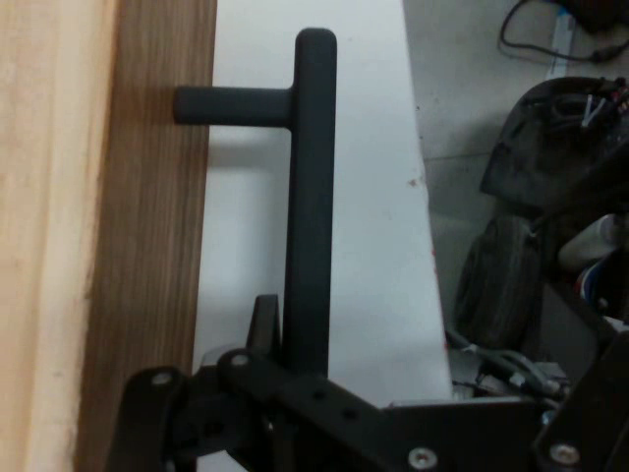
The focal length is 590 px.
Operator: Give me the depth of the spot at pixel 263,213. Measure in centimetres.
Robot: The spot at pixel 263,213 sits about 25.9 cm away.
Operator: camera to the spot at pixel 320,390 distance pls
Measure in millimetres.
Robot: Approximately 115 mm.
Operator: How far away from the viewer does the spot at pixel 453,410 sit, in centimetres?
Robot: 11.6 cm.
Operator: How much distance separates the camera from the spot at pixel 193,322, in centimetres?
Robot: Roughly 24.5 cm.
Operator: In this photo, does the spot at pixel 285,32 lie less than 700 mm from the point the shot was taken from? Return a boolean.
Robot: True
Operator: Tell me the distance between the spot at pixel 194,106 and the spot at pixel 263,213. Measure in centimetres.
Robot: Roughly 7.3 cm in a straight line.
